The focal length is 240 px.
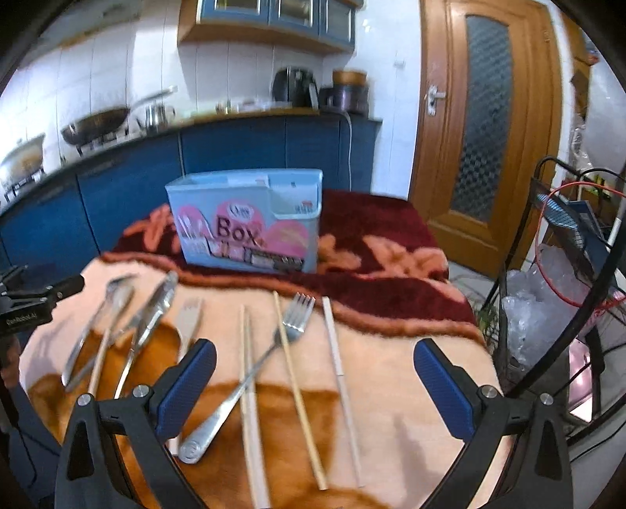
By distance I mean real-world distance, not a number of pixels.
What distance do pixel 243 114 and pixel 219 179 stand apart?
0.630 metres

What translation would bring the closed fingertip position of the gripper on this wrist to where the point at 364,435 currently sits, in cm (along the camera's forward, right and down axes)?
(0.6, 3.4, 7.6)

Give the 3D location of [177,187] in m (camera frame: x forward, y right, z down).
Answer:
(0.240, -0.162, -0.100)

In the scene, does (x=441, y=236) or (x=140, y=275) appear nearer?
(x=140, y=275)

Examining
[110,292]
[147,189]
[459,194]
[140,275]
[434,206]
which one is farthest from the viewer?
[434,206]

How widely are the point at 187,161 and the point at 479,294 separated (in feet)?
5.068

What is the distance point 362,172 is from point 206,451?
63.22 inches

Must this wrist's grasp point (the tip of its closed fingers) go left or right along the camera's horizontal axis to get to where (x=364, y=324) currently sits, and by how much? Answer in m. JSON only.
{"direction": "right", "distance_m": 0.047}

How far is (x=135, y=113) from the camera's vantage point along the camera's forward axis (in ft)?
2.379

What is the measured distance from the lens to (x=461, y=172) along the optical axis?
1081mm

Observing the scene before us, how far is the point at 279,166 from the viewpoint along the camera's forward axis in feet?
3.270

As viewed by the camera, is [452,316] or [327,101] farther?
[327,101]

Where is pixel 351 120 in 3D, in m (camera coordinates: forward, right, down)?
(1.164, 0.218, -0.861)

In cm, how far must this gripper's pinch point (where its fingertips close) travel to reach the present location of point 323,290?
13.0

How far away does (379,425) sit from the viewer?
14.0cm

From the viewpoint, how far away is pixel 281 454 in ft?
0.405

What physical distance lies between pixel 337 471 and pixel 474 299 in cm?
131.1

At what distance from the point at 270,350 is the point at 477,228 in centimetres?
143.0

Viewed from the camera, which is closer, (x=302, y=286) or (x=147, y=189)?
(x=302, y=286)

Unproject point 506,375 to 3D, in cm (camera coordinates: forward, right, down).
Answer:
(21.2, 24.8, 13.3)

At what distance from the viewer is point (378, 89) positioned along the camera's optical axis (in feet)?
3.940

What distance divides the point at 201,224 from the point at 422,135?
1342mm

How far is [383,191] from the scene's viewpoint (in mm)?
1580

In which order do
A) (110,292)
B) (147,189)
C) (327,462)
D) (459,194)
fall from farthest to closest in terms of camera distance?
(459,194), (147,189), (110,292), (327,462)

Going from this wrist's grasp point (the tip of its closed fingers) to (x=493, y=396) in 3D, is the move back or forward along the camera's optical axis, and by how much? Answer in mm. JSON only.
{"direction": "back", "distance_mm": 73}

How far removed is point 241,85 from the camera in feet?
3.472

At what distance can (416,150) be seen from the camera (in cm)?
121.6
